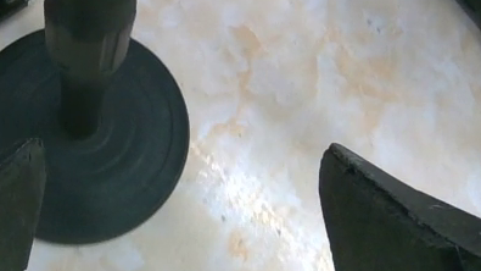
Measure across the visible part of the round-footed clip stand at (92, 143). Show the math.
True size ≈ 10.8 cm
Edge pixels: (2, 52), (157, 208)
Size in pixels = √((157 − 2)² + (208 − 52)²) = 220 px
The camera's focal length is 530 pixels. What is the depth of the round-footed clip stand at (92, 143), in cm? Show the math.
Depth = focal length × true size / size in pixels = 530 × 10.8 / 220 = 26.0 cm
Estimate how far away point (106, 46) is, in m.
0.14
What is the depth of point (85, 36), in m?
0.14
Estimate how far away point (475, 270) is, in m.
0.07
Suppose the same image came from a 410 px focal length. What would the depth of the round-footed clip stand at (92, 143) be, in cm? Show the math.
Depth = focal length × true size / size in pixels = 410 × 10.8 / 220 = 20.1 cm
